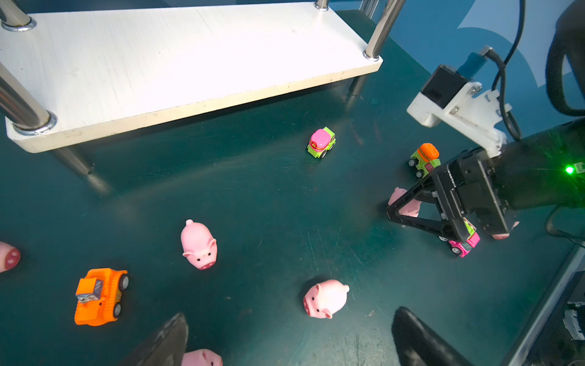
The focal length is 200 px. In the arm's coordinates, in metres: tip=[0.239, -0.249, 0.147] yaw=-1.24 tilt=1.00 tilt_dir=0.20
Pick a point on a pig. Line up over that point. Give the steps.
Pig: at (326, 298)
Spot straight below the gripper: (259, 326)
Offset right in the image: about 0.065 m
Offset up in the image: about 0.023 m
Image right, in the arm's axes = (cos(yaw), sin(yaw)) = (cos(-1.24), sin(-1.24)) = (0.325, -0.946)
Image up, in the arm's axes = (-sin(yaw), cos(yaw)) = (0.946, 0.325)
Move = offset right * image right + offset up * image up = 0.065 * (0.325, -0.946) + 0.023 * (0.946, 0.325) = (0.043, -0.054) m
New position = tip + move = (0.239, -0.249) + (0.043, -0.054) = (0.282, -0.303) m
Distance to move = sqrt(0.043^2 + (-0.054)^2) = 0.069 m
Lined up before moving (within 0.02 m)? 0.069 >= 0.02, so no
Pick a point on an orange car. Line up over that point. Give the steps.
Orange car: at (100, 288)
Spot straight below the gripper: (259, 326)
Offset right in the image: about -0.140 m
Offset up in the image: about 0.028 m
Image right, in the arm's axes = (cos(yaw), sin(yaw)) = (cos(-1.24), sin(-1.24)) = (0.325, -0.946)
Image up, in the arm's axes = (-sin(yaw), cos(yaw)) = (0.946, 0.325)
Move = offset right * image right + offset up * image up = -0.140 * (0.325, -0.946) + 0.028 * (0.946, 0.325) = (-0.019, 0.142) m
New position = tip + move = (0.239, -0.249) + (-0.019, 0.142) = (0.220, -0.107) m
Distance to move = sqrt((-0.019)^2 + 0.142^2) = 0.143 m
Lined up before moving (within 0.02 m)? 0.143 >= 0.02, so no
